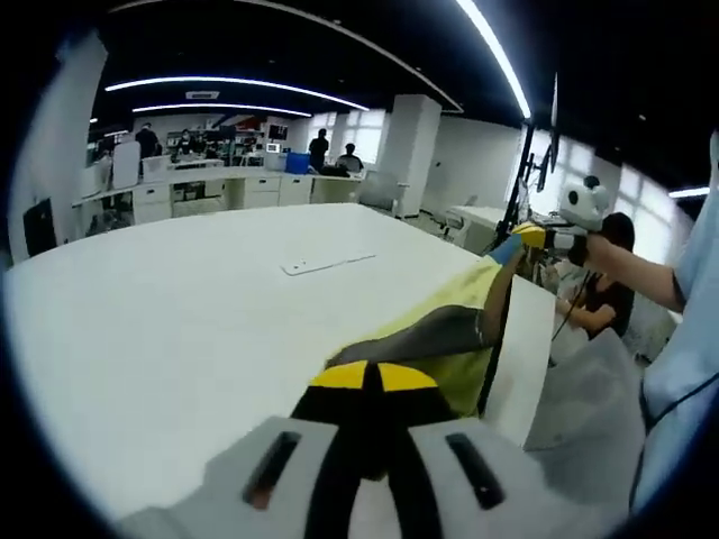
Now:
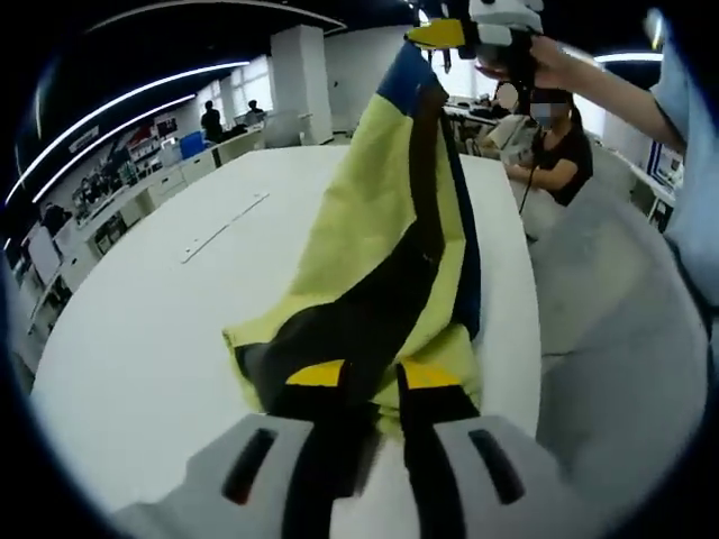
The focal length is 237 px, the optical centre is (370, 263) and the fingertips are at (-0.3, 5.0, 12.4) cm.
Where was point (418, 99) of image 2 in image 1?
[509, 258]
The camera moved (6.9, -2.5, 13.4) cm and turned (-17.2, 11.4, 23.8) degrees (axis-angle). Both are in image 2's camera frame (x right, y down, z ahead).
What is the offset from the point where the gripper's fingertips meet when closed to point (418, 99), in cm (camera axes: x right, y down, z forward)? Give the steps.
Same point in image 1: (509, 258)
Lens distortion: too large to triangulate
Estimated depth ≈ 14.6 cm
Right of the camera ≈ 3.7 cm
Down from the camera ≈ -12.5 cm
From the fingertips = (right, down, depth) - fingertips = (3.7, -12.5, 14.6) - (-0.3, 5.0, 12.4) = (4.0, -17.5, 2.2) cm
Between the fingers? no
